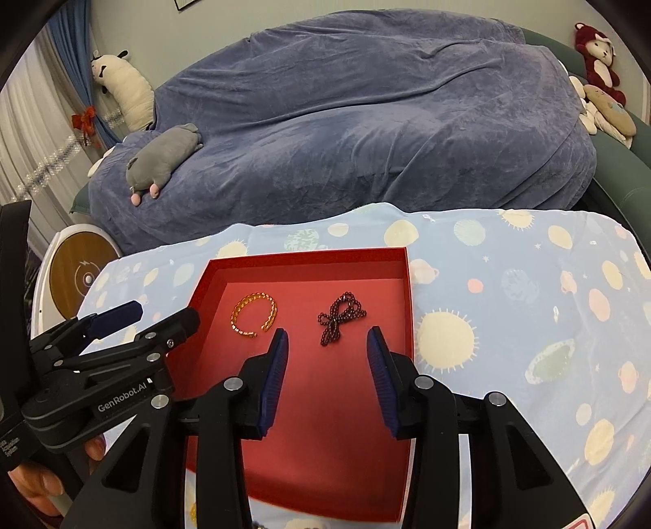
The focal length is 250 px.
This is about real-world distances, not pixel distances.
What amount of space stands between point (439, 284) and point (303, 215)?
620mm

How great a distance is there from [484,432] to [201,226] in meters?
0.99

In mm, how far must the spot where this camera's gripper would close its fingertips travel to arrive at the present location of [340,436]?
120

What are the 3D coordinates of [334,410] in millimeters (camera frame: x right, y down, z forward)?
(7, 123, 204)

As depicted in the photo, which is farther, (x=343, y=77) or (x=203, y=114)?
(x=203, y=114)

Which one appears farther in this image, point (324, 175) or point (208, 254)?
point (324, 175)

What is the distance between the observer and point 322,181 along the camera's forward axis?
72.1cm

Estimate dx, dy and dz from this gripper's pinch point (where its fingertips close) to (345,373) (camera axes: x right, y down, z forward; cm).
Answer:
(1.6, 5.7, 9.6)

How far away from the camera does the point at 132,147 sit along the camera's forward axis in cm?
94.0

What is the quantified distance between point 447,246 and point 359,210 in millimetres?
142

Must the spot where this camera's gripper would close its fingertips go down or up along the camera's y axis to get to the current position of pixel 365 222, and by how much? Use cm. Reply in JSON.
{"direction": "up", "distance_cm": 10.8}

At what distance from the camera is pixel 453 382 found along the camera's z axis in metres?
0.19

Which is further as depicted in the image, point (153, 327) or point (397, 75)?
point (397, 75)

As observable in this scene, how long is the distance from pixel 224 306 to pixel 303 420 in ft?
0.59

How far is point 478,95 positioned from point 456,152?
38.9cm

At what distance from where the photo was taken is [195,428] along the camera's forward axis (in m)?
0.06

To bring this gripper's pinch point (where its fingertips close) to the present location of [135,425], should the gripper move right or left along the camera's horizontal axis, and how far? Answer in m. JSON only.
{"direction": "left", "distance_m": 0.061}

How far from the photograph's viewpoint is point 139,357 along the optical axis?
89 millimetres

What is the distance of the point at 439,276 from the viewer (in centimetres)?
26.5

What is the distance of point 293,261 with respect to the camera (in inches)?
11.05

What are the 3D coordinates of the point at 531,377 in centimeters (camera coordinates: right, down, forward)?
(19.7, 9.9, 16.7)

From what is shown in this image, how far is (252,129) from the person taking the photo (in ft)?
3.21

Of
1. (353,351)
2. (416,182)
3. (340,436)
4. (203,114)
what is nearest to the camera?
(340,436)

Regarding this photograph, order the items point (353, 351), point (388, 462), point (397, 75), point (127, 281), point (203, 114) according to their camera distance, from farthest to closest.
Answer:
point (203, 114) > point (397, 75) > point (127, 281) > point (353, 351) > point (388, 462)

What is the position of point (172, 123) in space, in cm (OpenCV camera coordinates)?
(-90.2, -88.0, 107.8)

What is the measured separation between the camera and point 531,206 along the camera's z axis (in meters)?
0.66

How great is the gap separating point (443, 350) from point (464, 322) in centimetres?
3.8
